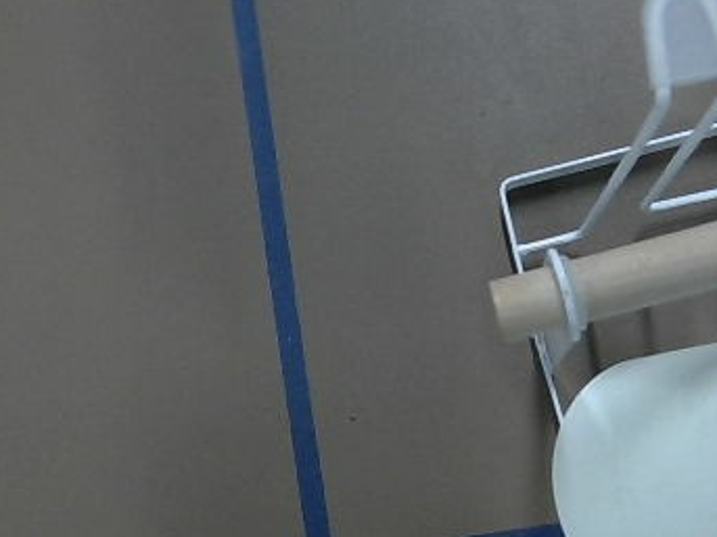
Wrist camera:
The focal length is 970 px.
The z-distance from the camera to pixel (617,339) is 36 centimetres.
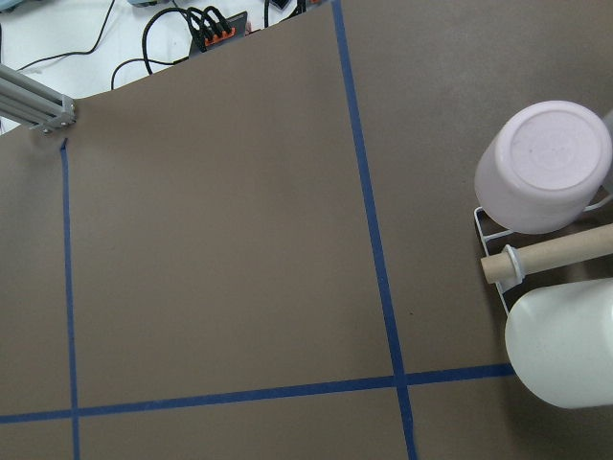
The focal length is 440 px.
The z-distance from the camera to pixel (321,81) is 47 centimetres.
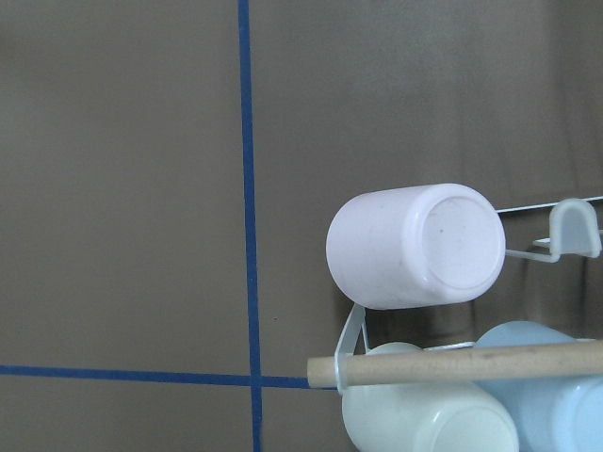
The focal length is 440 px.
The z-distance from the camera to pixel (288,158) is 38 centimetres.
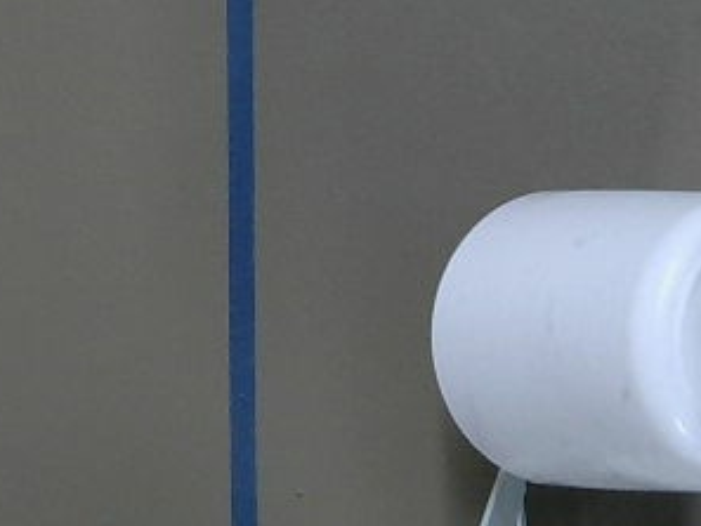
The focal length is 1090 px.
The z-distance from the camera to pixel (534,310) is 23 centimetres.
